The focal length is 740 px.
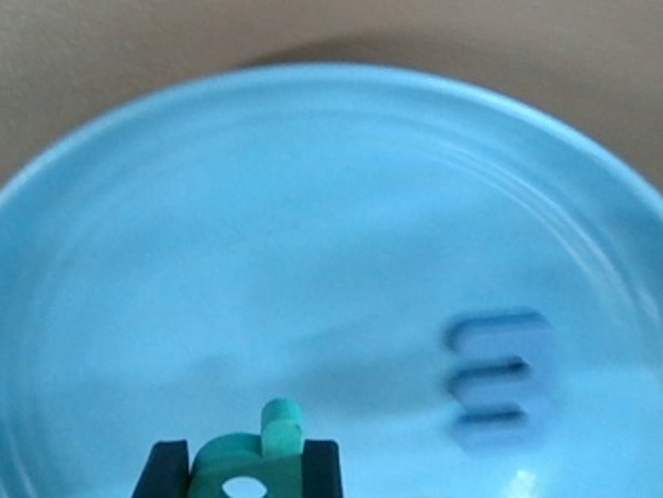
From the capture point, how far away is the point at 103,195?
0.537ft

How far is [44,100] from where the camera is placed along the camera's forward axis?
167 mm

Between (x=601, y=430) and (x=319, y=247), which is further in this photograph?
(x=601, y=430)

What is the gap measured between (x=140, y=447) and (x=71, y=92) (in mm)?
96

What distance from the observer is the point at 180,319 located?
18.5cm

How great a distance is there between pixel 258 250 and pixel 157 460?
5.3 cm

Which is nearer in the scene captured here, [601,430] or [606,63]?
[606,63]

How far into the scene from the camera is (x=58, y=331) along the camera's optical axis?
0.594 ft

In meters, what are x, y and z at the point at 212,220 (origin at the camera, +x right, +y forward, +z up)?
(-0.028, 0.173, 0.007)

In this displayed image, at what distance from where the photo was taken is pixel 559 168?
159mm

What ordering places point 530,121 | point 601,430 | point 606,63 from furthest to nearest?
point 601,430 → point 606,63 → point 530,121

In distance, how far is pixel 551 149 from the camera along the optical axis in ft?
0.500

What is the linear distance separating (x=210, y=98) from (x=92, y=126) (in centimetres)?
2.4

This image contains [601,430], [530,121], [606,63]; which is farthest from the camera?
[601,430]

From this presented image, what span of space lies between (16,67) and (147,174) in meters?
0.040

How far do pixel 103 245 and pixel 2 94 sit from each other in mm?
42

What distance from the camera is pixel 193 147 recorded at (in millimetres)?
161

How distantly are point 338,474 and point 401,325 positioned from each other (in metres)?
0.049

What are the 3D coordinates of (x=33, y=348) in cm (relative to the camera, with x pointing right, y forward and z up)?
(-7.4, 18.1, -2.4)

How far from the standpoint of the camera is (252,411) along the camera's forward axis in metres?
0.197

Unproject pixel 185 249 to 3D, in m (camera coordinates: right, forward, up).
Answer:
(-0.035, 0.176, 0.000)

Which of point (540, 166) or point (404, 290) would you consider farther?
point (404, 290)

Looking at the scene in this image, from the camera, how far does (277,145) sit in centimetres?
16.3
